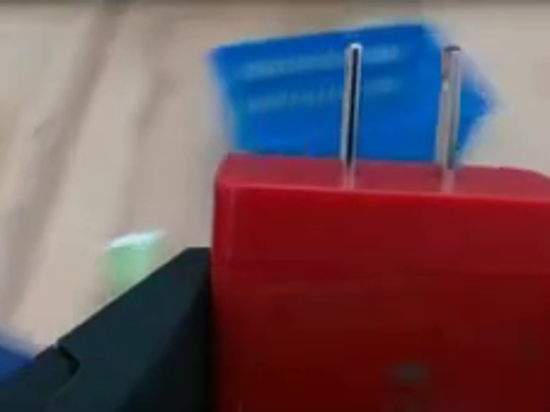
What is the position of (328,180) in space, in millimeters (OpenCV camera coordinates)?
(6, -3, 92)

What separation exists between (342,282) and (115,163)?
1.440ft

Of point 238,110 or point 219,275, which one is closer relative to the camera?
point 219,275

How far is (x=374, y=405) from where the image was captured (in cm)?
9.1

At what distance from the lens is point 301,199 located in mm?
87

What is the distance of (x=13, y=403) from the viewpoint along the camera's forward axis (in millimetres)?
65

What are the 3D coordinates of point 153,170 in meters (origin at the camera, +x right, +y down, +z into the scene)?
(-0.077, -0.023, 0.504)

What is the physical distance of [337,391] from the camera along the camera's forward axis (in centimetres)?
9.1

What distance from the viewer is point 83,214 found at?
476 millimetres

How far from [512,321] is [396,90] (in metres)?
0.460

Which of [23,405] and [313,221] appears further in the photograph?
[313,221]

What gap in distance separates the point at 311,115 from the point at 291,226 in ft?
1.485

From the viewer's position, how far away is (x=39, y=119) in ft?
1.802

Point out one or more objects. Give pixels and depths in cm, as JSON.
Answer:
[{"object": "red block", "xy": [400, 338], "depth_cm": 9.0}]

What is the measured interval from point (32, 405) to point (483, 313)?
49mm

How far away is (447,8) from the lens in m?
0.663

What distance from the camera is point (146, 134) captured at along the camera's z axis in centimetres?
53.4

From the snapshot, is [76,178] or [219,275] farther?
[76,178]
